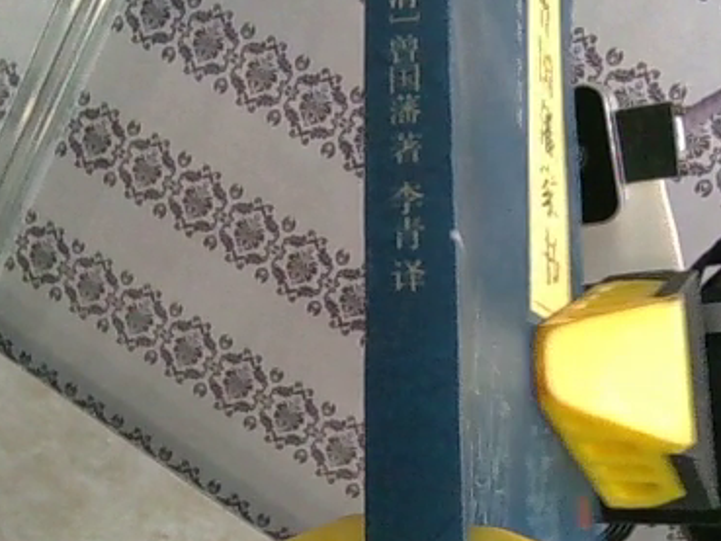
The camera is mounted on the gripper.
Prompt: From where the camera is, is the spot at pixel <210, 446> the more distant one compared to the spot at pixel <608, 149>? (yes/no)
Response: yes

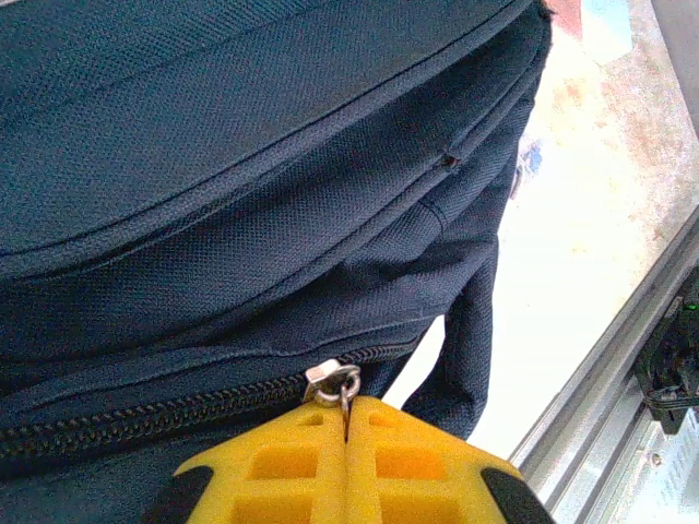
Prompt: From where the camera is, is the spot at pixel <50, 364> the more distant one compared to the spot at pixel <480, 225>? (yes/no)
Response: no

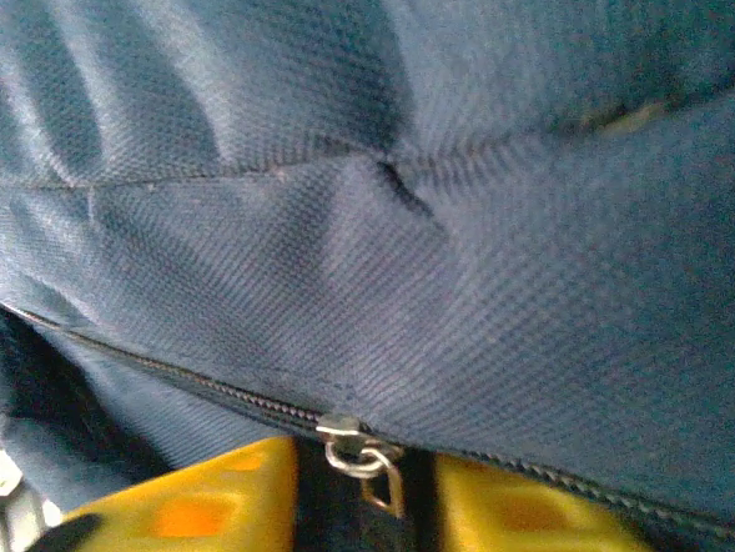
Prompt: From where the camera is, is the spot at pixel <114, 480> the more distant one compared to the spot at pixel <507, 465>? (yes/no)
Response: yes

